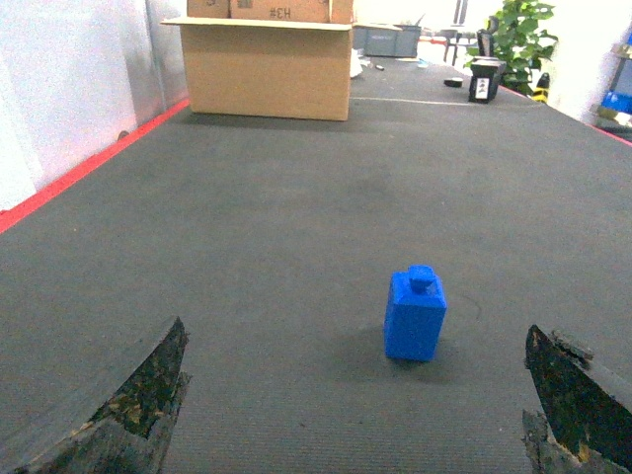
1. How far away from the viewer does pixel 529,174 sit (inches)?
33.6 in
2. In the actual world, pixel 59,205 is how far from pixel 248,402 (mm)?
509 mm
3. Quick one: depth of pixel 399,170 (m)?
0.838 m
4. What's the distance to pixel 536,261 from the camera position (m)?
0.546 m
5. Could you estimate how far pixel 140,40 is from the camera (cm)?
104.9 cm
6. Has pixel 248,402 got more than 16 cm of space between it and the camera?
yep
